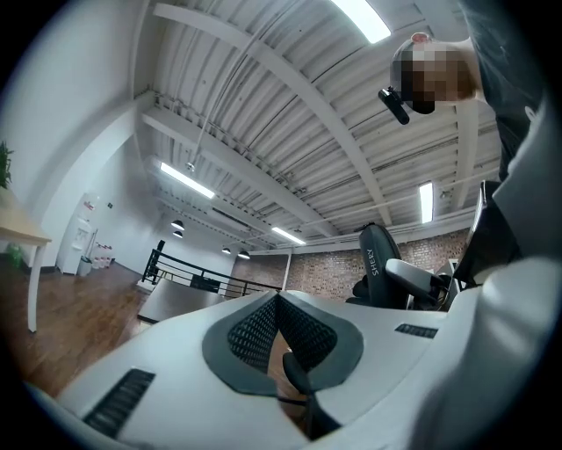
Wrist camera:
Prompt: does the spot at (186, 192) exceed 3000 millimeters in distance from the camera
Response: Yes.

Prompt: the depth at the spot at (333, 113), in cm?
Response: Approx. 111.6 centimeters.

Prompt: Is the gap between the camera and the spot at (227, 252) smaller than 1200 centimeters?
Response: Yes.

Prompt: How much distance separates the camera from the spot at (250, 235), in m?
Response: Approx. 5.844 meters.

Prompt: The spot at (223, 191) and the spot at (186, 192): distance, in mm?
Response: Approx. 1626 millimeters.

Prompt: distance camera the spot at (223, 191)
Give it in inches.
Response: Approx. 132.3 inches.

